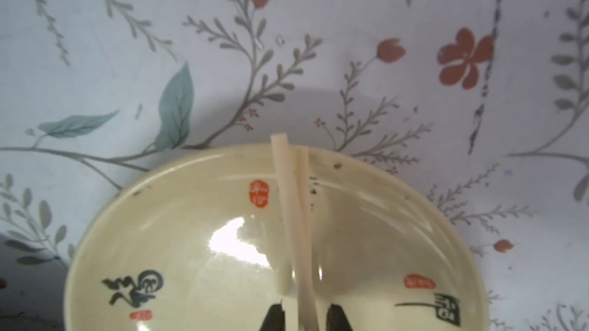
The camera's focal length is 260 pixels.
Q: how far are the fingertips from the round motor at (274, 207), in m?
not visible
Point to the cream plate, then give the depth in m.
(178, 228), 0.092 m
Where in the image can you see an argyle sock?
no argyle sock visible
